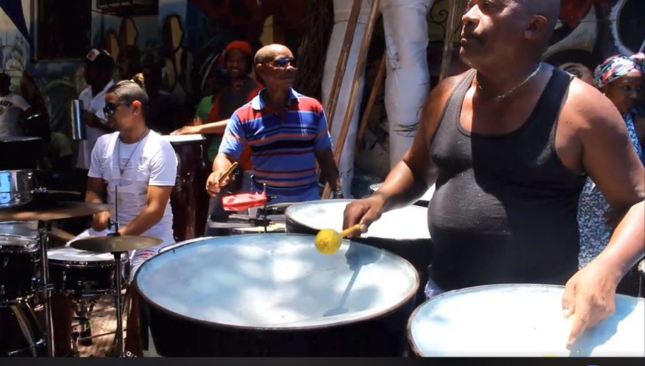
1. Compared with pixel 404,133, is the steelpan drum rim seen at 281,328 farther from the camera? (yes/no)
No.
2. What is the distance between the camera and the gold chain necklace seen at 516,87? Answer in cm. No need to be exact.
Approximately 213 centimetres.
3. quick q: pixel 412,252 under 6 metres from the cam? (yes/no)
Yes.
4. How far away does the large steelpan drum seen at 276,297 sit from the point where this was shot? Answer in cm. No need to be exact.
Approximately 240 centimetres.
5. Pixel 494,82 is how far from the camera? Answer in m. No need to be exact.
Approximately 2.16 metres.
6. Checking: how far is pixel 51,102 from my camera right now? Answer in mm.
Approximately 2725 millimetres.
